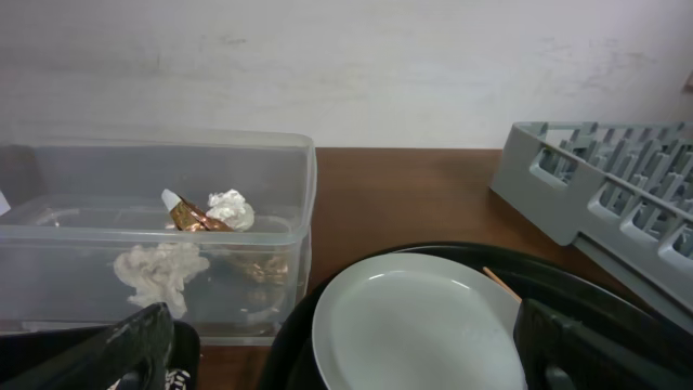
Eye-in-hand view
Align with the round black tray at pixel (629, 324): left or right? right
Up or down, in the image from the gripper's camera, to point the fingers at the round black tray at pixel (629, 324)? down
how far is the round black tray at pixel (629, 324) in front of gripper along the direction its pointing 16.4 centimeters
